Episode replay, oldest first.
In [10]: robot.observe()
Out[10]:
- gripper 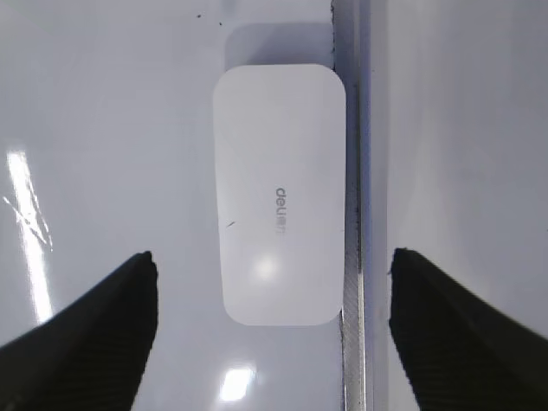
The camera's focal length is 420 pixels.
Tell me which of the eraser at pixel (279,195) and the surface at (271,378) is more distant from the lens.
The surface at (271,378).
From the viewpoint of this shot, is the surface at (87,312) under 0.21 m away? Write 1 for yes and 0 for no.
1
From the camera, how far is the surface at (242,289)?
Approximately 0.224 m.
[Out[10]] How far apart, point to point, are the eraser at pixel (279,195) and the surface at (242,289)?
Approximately 0.056 m.
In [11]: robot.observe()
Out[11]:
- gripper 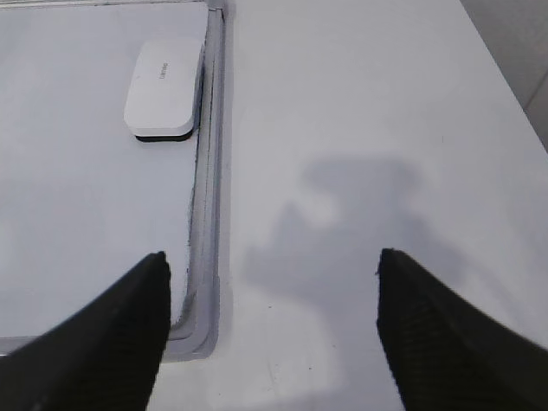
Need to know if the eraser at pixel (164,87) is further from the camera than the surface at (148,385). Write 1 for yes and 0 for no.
1
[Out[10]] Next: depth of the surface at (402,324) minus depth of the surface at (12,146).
Approximately -0.126 m.
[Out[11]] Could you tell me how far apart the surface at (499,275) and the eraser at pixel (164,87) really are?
Approximately 0.326 m.
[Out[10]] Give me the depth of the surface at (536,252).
Approximately 0.250 m.
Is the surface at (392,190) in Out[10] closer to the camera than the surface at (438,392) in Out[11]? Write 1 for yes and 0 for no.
0
